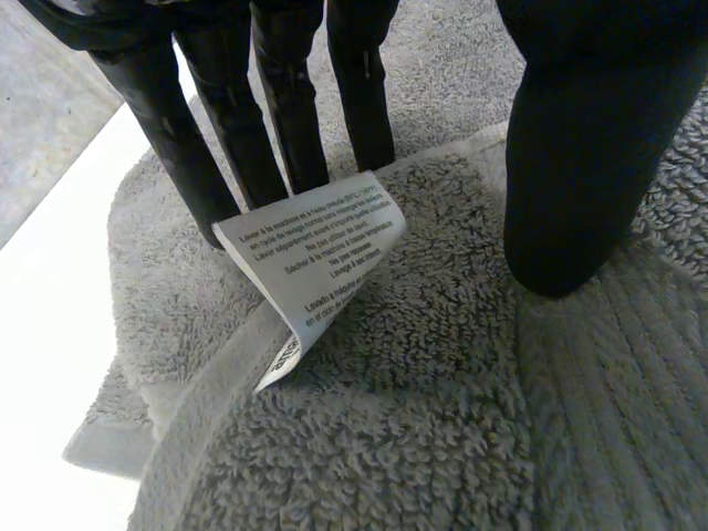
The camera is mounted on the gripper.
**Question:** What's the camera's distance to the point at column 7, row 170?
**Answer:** 19.4 in

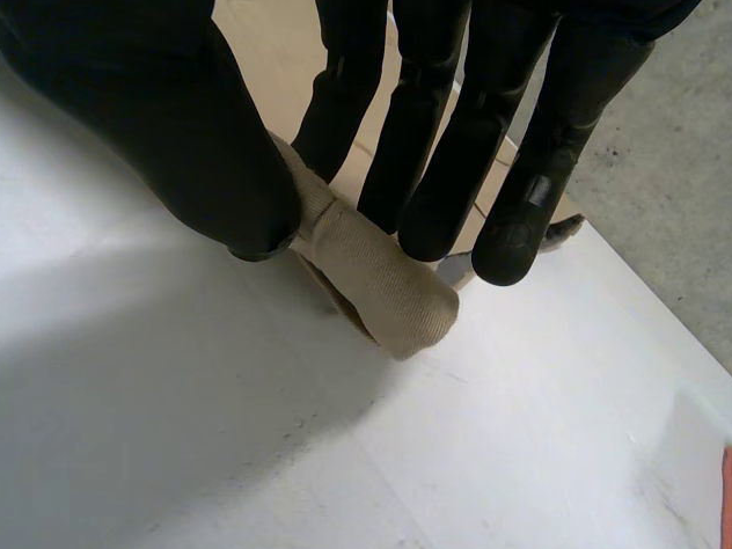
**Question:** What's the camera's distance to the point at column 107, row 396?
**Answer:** 4.7 in

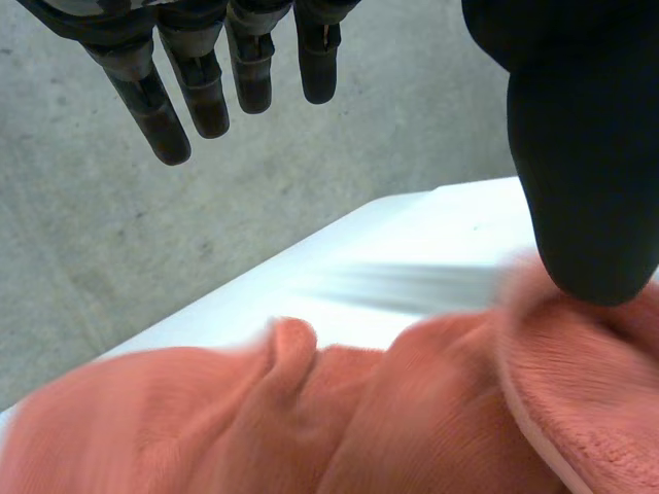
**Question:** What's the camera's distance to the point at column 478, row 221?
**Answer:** 22.3 in

